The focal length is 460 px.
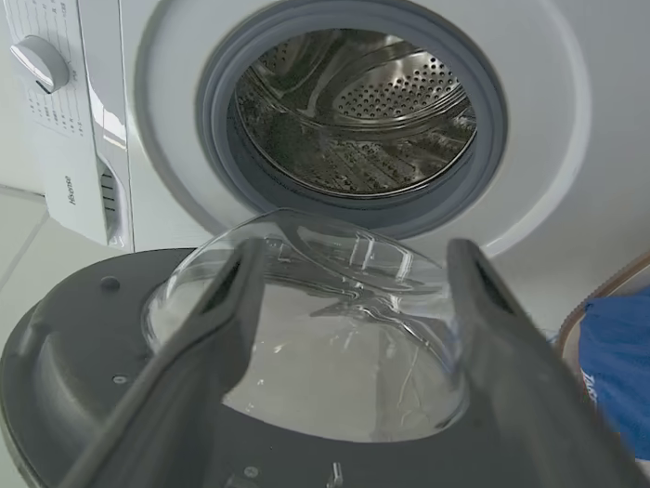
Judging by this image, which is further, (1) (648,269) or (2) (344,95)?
(2) (344,95)

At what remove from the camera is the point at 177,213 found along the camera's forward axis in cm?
62.7

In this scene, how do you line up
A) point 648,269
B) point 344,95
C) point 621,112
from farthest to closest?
1. point 344,95
2. point 648,269
3. point 621,112

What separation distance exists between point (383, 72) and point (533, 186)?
424 mm

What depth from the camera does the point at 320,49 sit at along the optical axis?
2.664 feet

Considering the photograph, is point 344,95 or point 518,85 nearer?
point 518,85

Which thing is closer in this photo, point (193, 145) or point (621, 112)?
point (621, 112)

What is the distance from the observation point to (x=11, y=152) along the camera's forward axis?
47.71 inches

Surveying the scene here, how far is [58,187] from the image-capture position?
24.86 inches

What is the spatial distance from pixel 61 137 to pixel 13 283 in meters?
0.70

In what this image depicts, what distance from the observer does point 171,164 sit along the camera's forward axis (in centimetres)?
57.4

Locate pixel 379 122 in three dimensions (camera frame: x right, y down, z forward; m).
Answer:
(0.108, -0.246, 0.914)

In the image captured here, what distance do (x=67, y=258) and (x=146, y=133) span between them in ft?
2.56

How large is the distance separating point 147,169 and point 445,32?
0.38m

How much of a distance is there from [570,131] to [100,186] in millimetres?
570

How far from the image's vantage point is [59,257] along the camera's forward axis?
3.796 ft

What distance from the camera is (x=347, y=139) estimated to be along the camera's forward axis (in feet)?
3.03

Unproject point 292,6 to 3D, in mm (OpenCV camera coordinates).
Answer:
(-30, -211, 404)

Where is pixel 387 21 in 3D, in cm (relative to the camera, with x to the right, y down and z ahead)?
(5.5, -19.8, 40.1)

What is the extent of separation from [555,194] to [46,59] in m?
0.57

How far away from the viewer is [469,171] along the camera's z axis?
1.749 feet

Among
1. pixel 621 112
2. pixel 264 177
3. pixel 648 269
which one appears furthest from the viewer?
pixel 264 177

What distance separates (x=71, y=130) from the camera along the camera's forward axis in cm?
54.8
